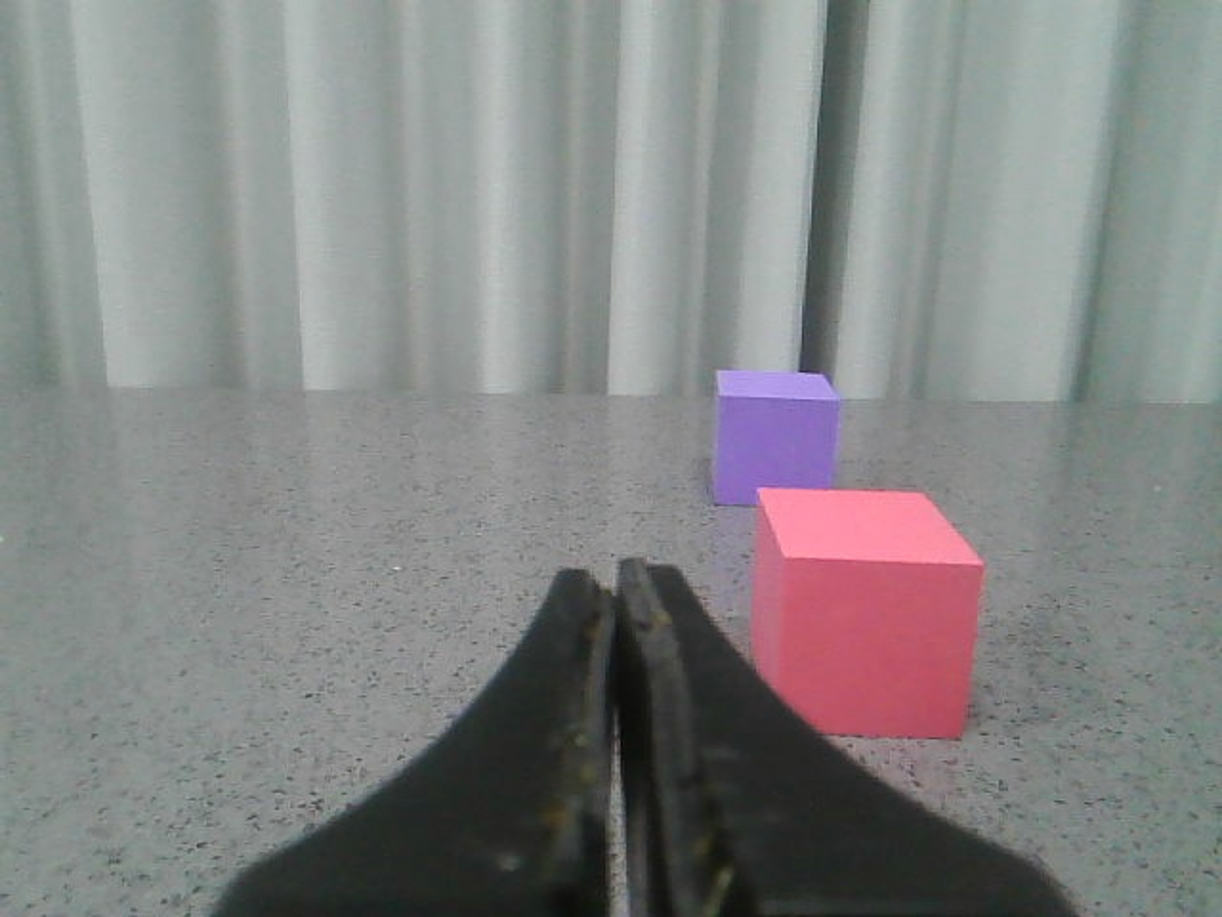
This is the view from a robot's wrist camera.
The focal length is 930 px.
> What's the as-the-crow-flies distance from the red-pink cube @ <867, 581> to the purple cube @ <778, 419>? Answer in mm.
200 mm
> Give your best guess for how wide the red-pink cube @ <867, 581> is. Answer in mm.
75 mm
> Who's farther from the camera here, the purple cube @ <778, 419> or the red-pink cube @ <867, 581>?
the purple cube
